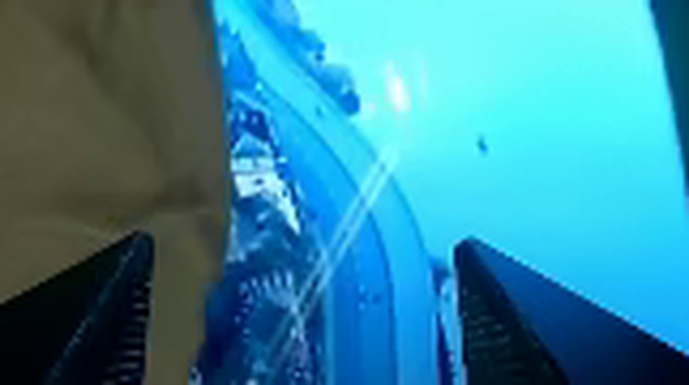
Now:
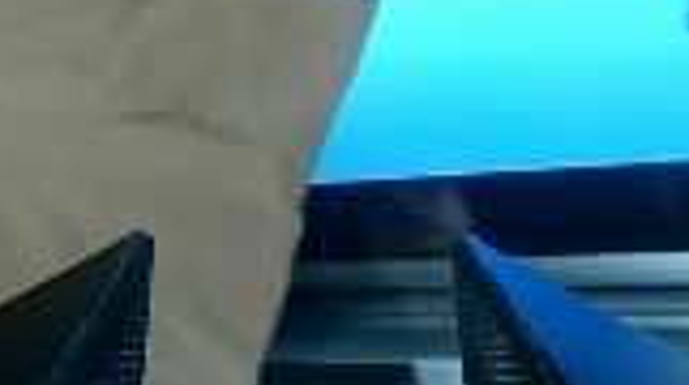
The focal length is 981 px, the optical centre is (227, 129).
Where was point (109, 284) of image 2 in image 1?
on the gripper
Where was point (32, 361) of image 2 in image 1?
on the gripper
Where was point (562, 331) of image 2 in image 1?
on the gripper
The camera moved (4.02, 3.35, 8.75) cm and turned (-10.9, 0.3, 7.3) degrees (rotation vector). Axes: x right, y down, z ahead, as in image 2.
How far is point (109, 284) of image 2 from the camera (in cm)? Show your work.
In image 1: it moves with the camera, so can't triangulate
Depth by eye ≈ 14.5 cm
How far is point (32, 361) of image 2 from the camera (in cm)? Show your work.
In image 1: it moves with the camera, so can't triangulate
Depth by eye ≈ 12.1 cm
